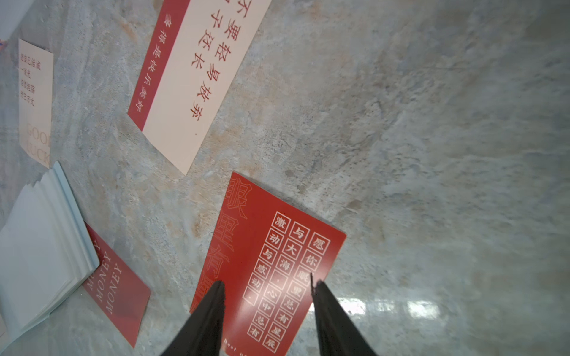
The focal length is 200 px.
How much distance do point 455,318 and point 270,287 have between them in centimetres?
11.7

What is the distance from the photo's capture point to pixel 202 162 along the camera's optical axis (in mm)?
173

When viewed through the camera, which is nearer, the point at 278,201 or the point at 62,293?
the point at 278,201

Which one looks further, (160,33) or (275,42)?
(160,33)

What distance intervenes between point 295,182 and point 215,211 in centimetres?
7.6

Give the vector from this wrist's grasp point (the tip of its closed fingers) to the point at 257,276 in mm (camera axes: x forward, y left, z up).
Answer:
(68, 13, -25)

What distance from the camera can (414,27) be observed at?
0.353 ft

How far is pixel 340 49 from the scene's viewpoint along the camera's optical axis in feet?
0.403

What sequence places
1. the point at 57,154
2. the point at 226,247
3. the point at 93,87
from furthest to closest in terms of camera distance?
the point at 57,154
the point at 93,87
the point at 226,247

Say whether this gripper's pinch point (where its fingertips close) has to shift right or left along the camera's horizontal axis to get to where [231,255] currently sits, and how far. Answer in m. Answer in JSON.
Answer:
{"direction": "left", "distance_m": 0.036}

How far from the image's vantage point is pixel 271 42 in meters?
0.139

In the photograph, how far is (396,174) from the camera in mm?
118

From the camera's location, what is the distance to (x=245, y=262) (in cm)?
16.6

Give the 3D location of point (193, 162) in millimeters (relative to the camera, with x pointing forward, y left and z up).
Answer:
(177, 70, 13)

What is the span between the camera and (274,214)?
0.152m

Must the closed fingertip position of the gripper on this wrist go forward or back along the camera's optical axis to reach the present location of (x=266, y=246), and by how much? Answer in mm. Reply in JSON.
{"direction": "forward", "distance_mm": 62}

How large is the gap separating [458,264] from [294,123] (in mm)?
123

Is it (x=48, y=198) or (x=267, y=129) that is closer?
(x=267, y=129)

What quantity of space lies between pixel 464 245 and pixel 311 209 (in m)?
0.085

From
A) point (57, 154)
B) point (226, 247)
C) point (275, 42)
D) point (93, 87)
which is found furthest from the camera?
point (57, 154)

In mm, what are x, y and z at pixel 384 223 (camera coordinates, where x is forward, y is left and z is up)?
(123, -69, -26)

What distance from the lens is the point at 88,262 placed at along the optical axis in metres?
0.254

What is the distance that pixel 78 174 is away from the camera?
0.254 meters

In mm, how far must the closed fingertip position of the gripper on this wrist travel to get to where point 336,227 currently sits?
61

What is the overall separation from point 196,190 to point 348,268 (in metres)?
0.136

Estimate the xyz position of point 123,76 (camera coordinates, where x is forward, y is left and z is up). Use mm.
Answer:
(201, 150, 95)

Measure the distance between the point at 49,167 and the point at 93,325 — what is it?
217mm
